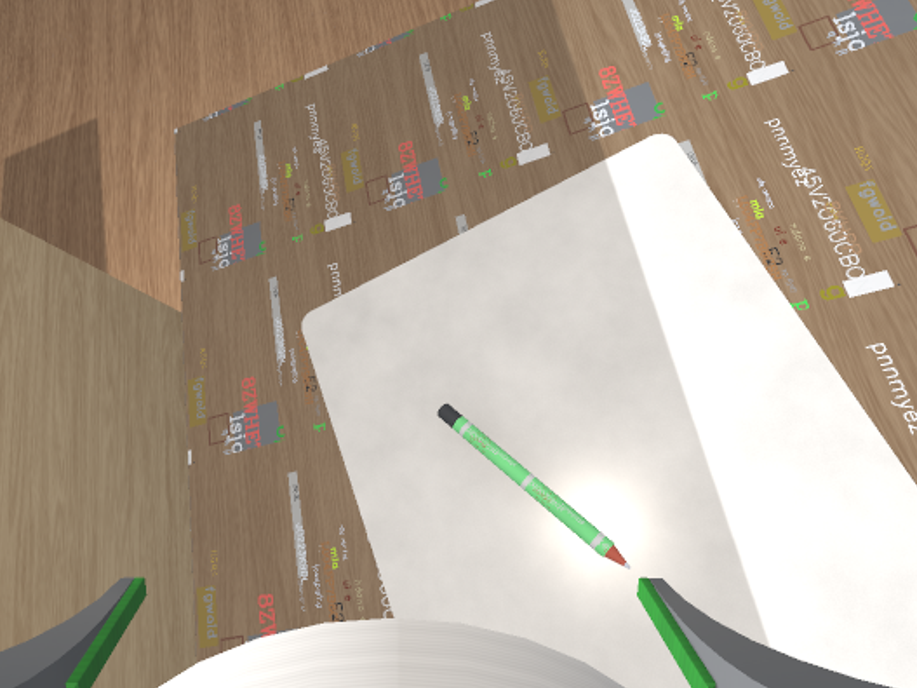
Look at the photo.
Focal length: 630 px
The pen is positioned to the gripper's right.
Measured from the fingertips, pixel (510, 481) is 28.8cm away.
From the fingertips, the distance to pixel (902, 396) comes to 35.5cm.
According to the wrist camera, pixel (714, 98) sits relative to the claw's center line at 13.4cm up.
